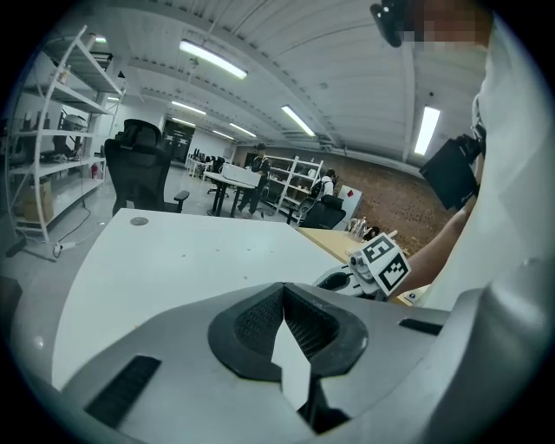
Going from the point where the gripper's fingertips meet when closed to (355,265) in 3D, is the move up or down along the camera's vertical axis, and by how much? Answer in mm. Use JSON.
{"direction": "down", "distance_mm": 39}

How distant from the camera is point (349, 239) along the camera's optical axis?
1.053 metres

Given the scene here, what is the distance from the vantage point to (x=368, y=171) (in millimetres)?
3110

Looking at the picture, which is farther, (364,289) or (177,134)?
(177,134)

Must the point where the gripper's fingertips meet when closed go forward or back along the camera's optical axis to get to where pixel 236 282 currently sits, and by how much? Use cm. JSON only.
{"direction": "forward", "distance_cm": 15.0}

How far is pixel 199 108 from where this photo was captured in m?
3.348

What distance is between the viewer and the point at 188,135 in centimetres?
441.1

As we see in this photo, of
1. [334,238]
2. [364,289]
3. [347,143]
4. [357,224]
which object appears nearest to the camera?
[364,289]

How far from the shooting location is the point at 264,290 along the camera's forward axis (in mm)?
90

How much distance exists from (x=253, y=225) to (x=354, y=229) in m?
0.993

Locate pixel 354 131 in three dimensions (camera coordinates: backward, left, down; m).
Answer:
(-2.599, -1.803, -2.149)

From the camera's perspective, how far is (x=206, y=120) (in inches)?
168.65

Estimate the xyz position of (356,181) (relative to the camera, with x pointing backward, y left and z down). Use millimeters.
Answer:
(-3314, -2151, -1055)

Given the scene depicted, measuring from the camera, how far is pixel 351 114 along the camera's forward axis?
2.059 meters

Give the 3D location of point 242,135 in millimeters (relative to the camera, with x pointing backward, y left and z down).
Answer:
(-4833, 1594, -3500)

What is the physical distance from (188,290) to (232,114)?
17.900 ft

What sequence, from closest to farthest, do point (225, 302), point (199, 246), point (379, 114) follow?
point (225, 302)
point (199, 246)
point (379, 114)

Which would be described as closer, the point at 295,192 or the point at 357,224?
the point at 357,224

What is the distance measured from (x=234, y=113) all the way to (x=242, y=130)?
889mm

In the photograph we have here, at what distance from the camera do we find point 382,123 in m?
1.831

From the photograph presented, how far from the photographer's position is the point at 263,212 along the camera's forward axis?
3710mm

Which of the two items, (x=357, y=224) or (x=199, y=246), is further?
(x=357, y=224)

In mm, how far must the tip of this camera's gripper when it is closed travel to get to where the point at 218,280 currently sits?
208

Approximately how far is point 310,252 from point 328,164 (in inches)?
160.82

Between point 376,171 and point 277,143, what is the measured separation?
146.97 inches

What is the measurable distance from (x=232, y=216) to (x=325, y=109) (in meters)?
3.069

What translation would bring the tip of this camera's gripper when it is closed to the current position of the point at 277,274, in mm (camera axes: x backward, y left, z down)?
(-227, 15, 97)
